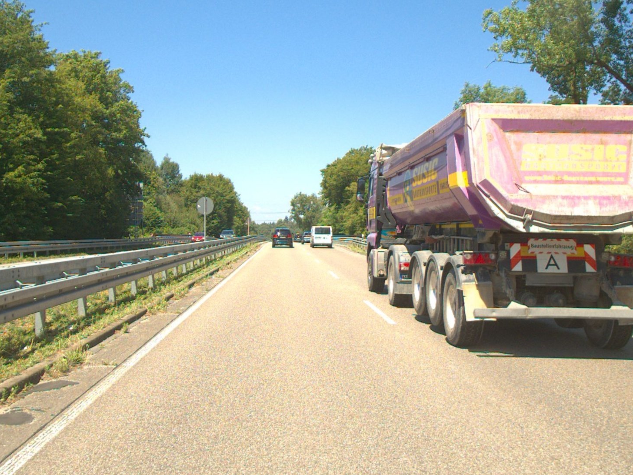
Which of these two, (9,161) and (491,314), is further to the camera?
(9,161)

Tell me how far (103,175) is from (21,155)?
14.9 meters

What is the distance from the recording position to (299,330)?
1093 cm

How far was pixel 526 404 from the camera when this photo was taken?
254 inches

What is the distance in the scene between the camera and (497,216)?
8.71 metres

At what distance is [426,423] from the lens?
18.9 ft

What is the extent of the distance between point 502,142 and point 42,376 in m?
5.37

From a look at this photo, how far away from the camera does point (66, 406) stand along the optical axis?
6.05 meters

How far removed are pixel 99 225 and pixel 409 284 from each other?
48678 mm

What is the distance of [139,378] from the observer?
719 centimetres

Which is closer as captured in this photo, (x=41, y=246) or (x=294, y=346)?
(x=294, y=346)

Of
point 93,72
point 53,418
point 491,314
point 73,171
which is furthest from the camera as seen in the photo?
point 93,72

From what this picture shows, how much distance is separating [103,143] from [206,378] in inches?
2083

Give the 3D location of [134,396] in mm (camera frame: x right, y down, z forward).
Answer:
(-1683, 1404, 6465)

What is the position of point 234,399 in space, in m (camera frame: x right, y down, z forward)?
(-0.75, 1.40, 6.37)

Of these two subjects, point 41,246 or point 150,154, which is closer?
point 41,246

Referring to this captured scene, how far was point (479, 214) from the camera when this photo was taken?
34.2 feet

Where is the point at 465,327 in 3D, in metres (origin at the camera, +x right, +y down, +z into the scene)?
(1.92, 1.11, 9.17)

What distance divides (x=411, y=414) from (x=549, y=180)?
3011 mm

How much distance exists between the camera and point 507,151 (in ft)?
25.3

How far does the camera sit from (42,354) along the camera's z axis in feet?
25.5

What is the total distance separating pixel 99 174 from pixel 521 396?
171 feet

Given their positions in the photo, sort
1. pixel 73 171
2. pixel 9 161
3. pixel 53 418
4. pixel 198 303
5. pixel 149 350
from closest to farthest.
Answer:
pixel 53 418 → pixel 149 350 → pixel 198 303 → pixel 9 161 → pixel 73 171
